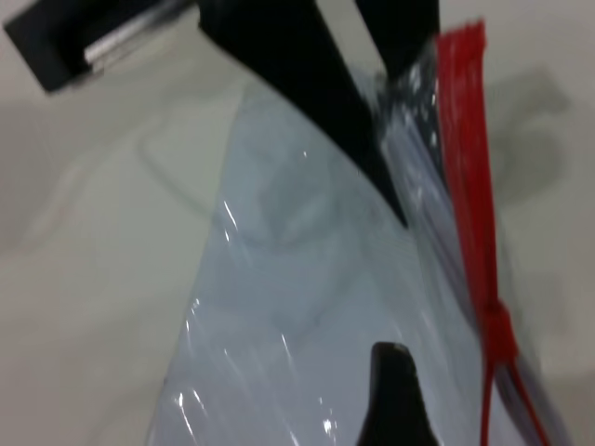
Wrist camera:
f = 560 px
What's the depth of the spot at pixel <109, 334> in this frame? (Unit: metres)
around 0.312 meters

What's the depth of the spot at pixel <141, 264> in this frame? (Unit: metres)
around 0.318 meters

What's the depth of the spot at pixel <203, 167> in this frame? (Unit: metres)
around 0.324 meters

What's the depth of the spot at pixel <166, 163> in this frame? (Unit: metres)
around 0.333 meters

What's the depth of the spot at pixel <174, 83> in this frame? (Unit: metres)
around 0.350 meters

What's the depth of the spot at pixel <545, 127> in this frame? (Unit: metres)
around 0.266 meters

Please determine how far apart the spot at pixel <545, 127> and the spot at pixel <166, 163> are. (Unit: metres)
around 0.203 meters

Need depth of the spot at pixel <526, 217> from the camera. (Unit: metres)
around 0.257 meters

